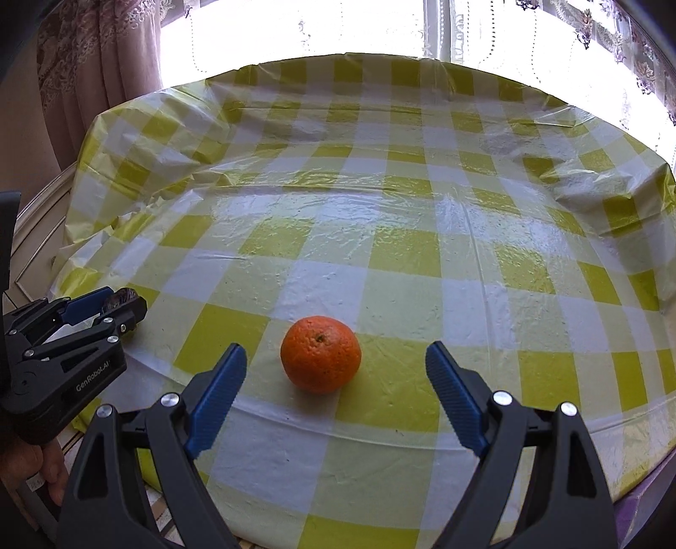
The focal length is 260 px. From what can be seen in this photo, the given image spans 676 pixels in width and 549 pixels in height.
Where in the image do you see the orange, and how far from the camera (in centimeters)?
(321, 354), 11.8 centimeters

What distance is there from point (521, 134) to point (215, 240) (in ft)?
1.641

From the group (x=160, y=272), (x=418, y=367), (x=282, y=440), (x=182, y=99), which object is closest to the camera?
(x=282, y=440)

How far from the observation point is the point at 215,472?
0.330 ft

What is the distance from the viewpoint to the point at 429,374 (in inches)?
4.14

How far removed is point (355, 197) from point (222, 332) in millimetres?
188

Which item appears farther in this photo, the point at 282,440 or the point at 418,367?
the point at 418,367

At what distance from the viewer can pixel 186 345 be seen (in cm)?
15.6

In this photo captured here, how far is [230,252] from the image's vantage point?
0.218m

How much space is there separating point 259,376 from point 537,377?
0.582 ft

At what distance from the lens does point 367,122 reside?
0.394 m

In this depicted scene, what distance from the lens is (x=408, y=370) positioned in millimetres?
139

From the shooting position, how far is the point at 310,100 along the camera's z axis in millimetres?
418

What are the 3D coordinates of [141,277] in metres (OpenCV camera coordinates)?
(-0.193, -0.001, 0.204)

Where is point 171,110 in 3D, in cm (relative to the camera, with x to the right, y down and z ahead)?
(-30.4, -30.8, 32.8)

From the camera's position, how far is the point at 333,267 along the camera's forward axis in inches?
7.79

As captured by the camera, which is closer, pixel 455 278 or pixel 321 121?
pixel 455 278

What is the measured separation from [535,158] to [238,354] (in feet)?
1.548
